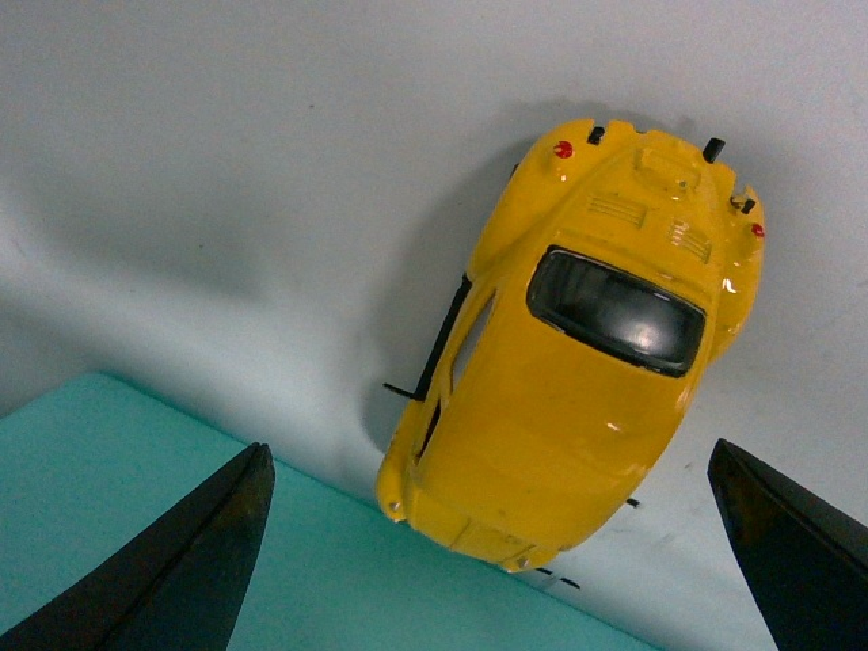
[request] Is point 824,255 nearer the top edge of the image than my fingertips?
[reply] yes
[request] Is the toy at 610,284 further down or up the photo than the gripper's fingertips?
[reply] up
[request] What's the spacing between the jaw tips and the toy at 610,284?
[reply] 3.9 cm
